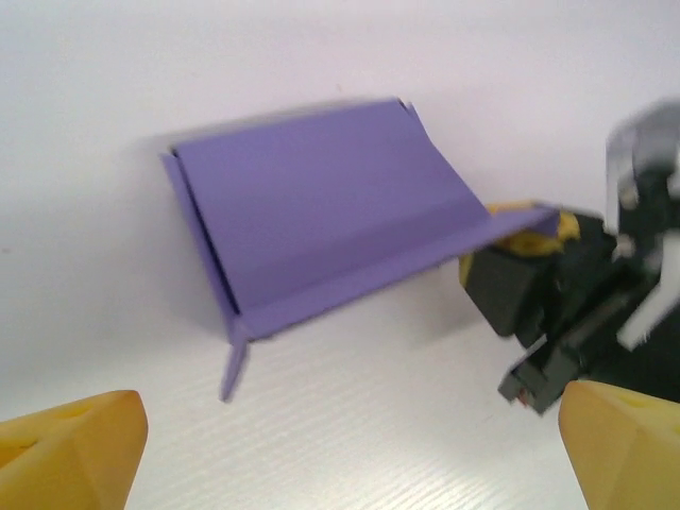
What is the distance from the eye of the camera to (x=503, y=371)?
0.922 ft

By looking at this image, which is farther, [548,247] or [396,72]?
[396,72]

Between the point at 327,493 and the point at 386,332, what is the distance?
96 millimetres

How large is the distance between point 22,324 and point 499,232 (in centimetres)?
22.6

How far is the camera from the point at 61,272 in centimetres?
21.2

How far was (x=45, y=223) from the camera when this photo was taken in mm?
216

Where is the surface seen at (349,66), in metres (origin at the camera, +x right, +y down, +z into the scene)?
(0.009, -0.141, 0.311)

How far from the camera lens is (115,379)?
0.207 meters

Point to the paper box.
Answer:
(320, 202)

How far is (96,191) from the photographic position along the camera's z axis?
22.9cm

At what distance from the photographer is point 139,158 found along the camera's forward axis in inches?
9.51

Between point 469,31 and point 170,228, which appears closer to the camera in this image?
point 170,228

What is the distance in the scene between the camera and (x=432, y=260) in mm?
168

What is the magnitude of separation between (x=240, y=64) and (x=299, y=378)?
209mm

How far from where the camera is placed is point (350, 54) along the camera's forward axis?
0.314 m

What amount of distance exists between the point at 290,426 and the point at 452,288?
0.139 meters

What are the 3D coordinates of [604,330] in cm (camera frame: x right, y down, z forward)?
(10.7, 3.0, 16.4)

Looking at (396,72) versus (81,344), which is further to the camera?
(396,72)
